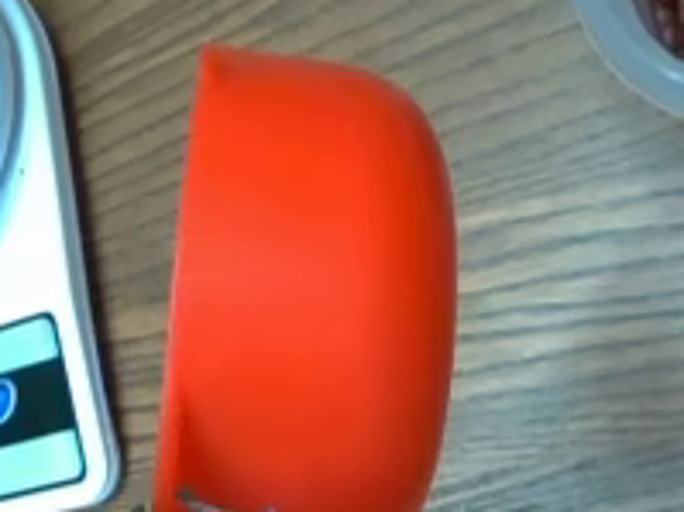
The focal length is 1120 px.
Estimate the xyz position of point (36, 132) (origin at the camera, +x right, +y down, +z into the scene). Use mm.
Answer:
(-104, -42, 368)

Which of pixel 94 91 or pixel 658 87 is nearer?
pixel 658 87

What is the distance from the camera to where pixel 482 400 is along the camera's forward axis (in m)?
0.322

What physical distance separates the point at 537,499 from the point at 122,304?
0.146 m

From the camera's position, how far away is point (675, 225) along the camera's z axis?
311mm

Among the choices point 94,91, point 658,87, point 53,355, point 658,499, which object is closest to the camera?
point 658,87

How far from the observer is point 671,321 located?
307 millimetres

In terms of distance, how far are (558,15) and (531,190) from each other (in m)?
0.052

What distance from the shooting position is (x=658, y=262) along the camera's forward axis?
0.311m

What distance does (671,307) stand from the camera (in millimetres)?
308

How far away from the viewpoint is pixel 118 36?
39.0cm

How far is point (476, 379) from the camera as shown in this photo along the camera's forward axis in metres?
0.324

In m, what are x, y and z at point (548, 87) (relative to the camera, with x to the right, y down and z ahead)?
(0.058, -0.049, 0.329)

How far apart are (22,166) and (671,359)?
0.686ft

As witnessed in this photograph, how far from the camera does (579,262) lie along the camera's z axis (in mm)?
318

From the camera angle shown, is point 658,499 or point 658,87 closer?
point 658,87

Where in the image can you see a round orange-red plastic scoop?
[314,355]

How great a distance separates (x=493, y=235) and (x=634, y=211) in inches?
1.51
